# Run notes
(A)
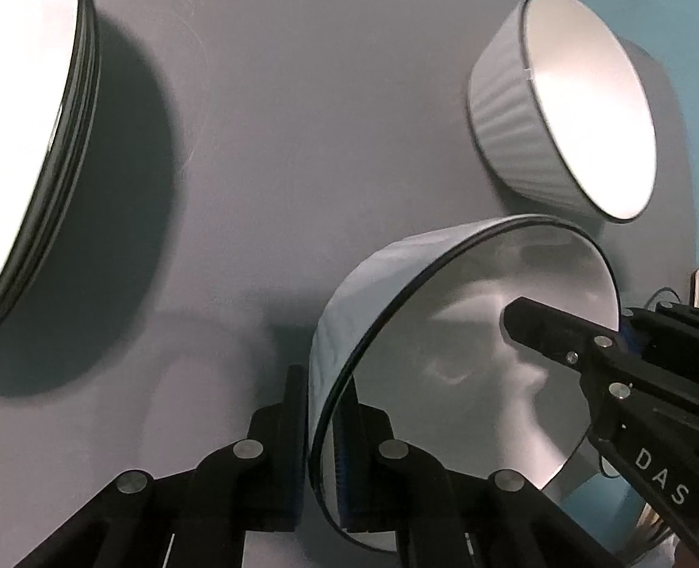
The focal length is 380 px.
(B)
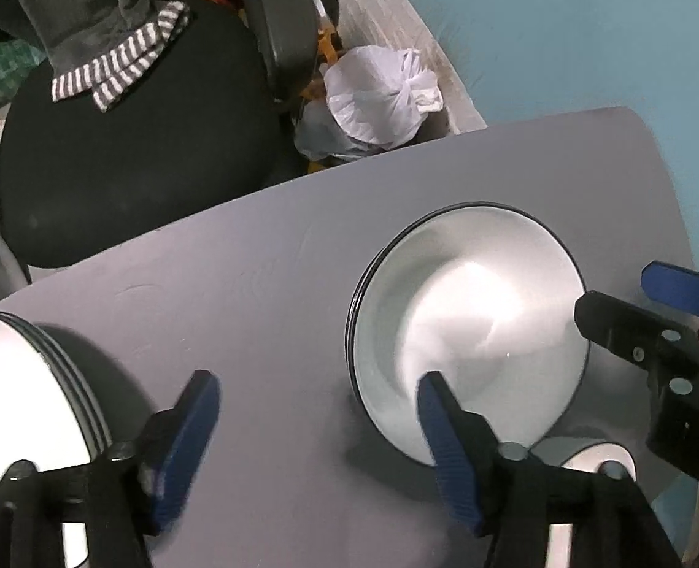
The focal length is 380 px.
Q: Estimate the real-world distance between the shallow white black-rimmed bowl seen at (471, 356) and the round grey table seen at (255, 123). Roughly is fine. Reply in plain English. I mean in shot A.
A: Approximately 12 centimetres.
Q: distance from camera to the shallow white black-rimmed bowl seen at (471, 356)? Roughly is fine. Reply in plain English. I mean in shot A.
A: The depth is 14 centimetres.
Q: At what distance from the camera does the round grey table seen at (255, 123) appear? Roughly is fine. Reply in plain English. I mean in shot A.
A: Around 13 centimetres.
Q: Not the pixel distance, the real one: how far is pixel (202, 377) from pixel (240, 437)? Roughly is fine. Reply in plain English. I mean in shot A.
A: Roughly 3 centimetres.
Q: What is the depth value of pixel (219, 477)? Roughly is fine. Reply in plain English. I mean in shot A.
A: Its depth is about 7 centimetres.
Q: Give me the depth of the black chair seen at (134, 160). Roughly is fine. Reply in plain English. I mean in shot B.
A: Around 40 centimetres.
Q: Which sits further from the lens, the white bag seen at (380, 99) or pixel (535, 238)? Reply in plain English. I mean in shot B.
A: It's the white bag seen at (380, 99).
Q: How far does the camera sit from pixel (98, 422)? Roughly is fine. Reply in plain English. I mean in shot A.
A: Close to 12 centimetres.
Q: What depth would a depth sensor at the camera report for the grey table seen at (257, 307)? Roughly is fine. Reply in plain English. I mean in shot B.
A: Looks like 20 centimetres.
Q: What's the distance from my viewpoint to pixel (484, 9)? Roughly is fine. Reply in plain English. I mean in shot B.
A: Roughly 38 centimetres from the viewpoint.
